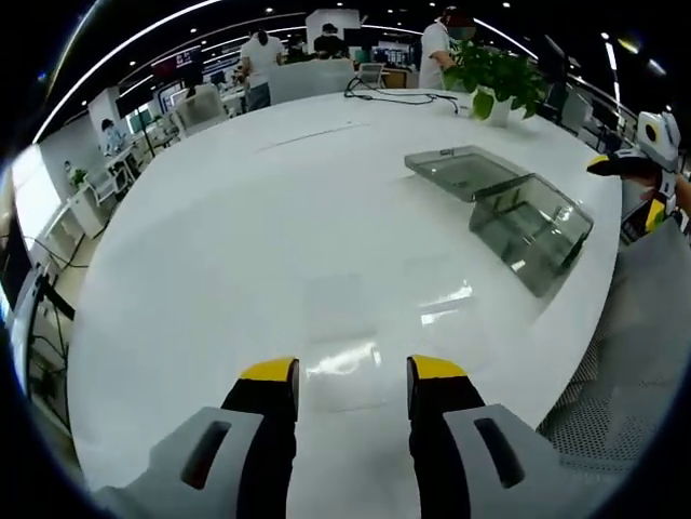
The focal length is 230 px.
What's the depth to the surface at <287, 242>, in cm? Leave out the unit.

22

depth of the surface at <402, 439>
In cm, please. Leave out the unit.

11

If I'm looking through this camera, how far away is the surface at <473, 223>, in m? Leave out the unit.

0.21

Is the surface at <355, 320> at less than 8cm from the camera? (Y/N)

N

